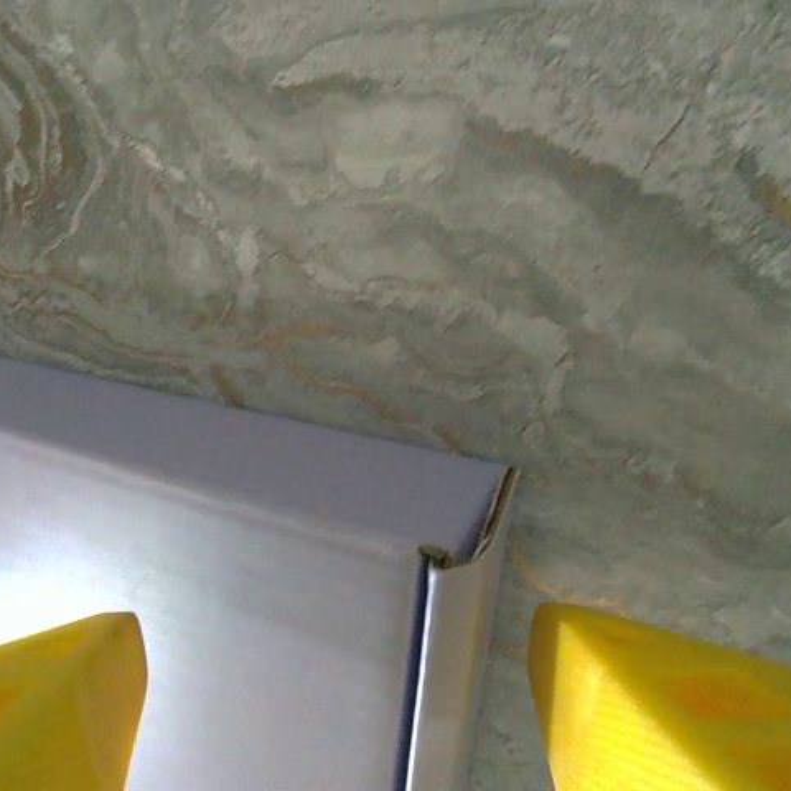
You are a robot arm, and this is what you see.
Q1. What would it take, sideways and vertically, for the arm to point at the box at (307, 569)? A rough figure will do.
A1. Left by 4 millimetres, up by 8 millimetres

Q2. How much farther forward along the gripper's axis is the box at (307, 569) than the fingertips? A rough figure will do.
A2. 6 millimetres

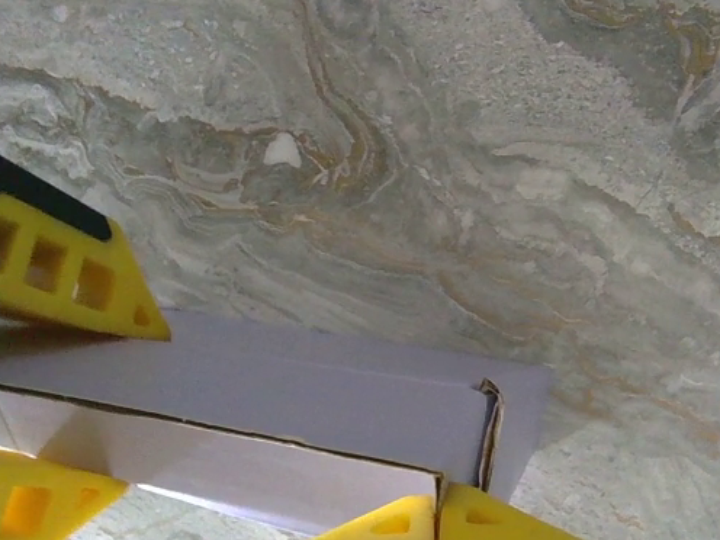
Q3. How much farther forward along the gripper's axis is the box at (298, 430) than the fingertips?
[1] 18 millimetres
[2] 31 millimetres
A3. 2

